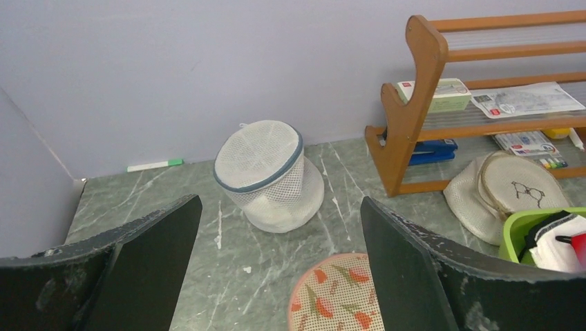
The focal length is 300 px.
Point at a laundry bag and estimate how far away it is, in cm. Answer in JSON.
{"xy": [269, 178], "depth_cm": 44.4}
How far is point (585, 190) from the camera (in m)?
0.57
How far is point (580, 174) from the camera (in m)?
0.59
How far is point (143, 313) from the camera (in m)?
0.09
